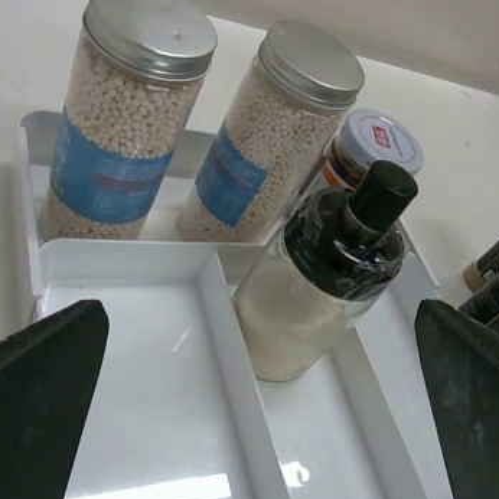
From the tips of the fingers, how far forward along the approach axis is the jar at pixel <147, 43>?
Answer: 13.2 cm
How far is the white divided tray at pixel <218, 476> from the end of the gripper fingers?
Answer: 17.0 cm
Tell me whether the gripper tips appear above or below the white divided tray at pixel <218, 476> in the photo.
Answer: above
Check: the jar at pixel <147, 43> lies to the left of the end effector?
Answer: yes
